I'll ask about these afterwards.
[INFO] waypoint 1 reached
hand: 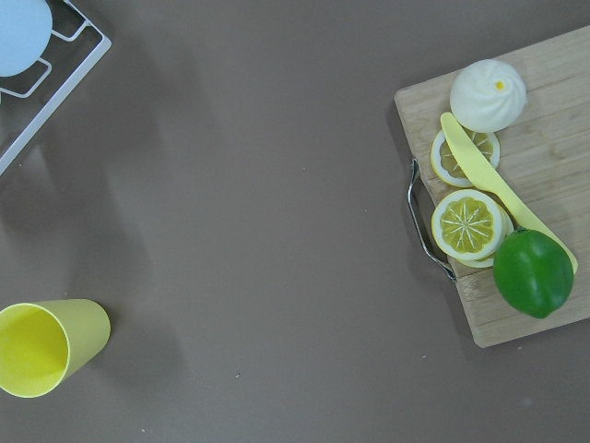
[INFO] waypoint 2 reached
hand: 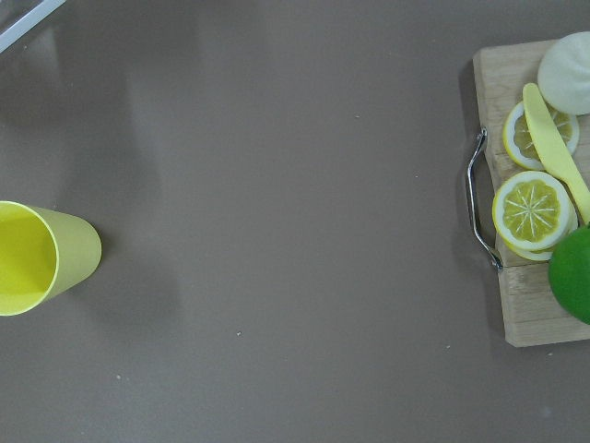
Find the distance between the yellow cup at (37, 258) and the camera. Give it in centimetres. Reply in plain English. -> 35.2 cm or so.
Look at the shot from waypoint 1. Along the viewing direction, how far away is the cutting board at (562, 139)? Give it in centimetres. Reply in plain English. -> The camera is 36.7 cm from the cutting board at (562, 139).
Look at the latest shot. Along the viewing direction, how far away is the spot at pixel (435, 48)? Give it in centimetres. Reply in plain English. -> Close to 35.3 cm.
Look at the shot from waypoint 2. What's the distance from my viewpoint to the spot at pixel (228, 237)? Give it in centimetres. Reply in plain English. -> Roughly 35.9 cm from the viewpoint.
